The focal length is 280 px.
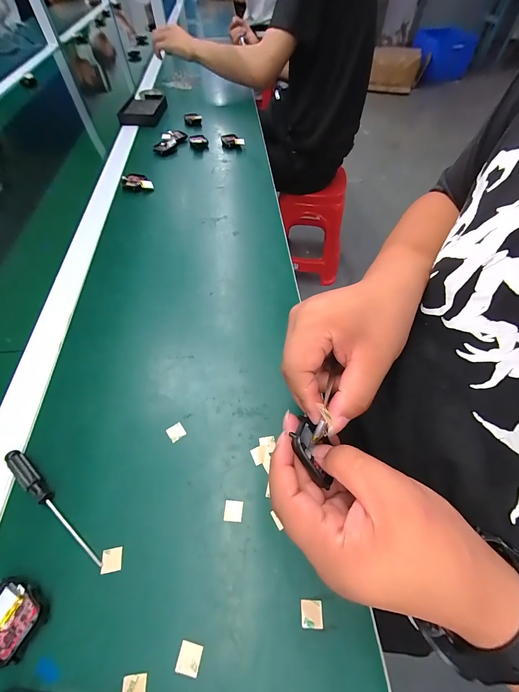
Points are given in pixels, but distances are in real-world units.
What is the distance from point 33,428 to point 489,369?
0.400 metres

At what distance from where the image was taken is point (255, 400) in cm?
29.7

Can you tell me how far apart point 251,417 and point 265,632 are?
15.9 centimetres

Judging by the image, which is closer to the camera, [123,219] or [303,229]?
[123,219]

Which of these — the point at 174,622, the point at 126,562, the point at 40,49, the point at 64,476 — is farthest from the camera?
the point at 40,49

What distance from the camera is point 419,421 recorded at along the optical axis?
0.236m

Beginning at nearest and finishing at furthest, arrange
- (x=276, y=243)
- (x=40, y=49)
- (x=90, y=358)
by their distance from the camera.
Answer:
(x=90, y=358) → (x=276, y=243) → (x=40, y=49)

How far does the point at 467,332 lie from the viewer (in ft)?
0.676

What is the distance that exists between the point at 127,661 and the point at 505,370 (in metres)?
0.325

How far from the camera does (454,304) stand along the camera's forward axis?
0.706ft

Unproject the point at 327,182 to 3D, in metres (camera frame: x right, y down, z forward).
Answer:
(0.274, -0.662, 1.123)

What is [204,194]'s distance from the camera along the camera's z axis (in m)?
0.519

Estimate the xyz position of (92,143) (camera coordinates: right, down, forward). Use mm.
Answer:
(-817, -991, 1362)

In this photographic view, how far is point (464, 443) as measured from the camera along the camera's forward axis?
0.689ft

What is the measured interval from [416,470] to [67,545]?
29.0 cm

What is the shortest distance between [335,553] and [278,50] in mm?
1022

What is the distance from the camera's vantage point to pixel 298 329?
19.6 cm

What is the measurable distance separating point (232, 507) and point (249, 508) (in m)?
0.016

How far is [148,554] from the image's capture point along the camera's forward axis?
0.738ft

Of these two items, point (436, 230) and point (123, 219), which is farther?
point (123, 219)

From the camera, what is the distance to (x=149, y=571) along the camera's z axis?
0.715 feet

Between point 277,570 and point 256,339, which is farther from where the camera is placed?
point 256,339

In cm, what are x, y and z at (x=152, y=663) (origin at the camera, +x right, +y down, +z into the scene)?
(-7.4, 21.9, 19.2)
